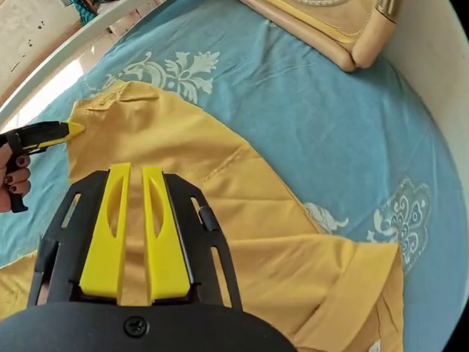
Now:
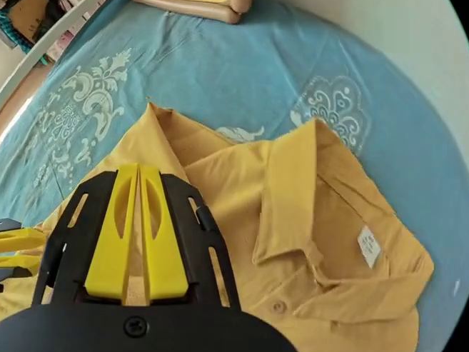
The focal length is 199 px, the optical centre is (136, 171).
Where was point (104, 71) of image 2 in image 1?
[182, 69]
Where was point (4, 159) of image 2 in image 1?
hidden
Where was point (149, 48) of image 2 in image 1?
[244, 61]
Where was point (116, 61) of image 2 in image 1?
[198, 63]
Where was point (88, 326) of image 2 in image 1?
on the gripper
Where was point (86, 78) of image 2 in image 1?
[156, 71]
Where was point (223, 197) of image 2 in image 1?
[290, 287]
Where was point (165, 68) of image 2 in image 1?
[263, 97]
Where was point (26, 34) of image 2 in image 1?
out of view
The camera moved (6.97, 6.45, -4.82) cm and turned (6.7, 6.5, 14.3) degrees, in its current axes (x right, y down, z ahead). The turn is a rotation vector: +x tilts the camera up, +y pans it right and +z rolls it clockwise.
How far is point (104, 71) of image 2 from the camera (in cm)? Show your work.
Same point in image 1: (182, 69)
Lens distortion: too large to triangulate
Estimated depth ≈ 38.8 cm
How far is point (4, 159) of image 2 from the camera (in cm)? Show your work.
Same point in image 1: hidden, so can't triangulate
Estimated depth ≈ 49.1 cm
